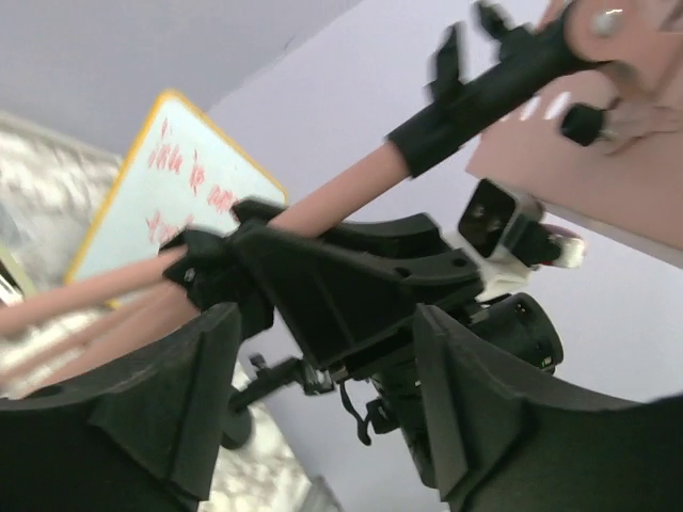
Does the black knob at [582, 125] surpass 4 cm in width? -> No
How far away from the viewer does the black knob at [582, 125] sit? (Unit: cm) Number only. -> 18.9
